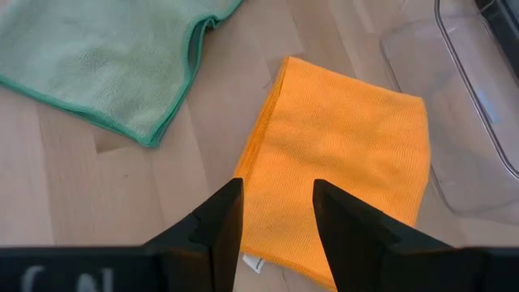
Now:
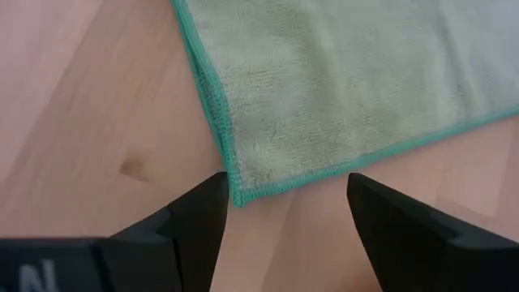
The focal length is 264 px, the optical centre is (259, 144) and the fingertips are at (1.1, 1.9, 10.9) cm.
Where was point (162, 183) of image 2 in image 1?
[121, 146]
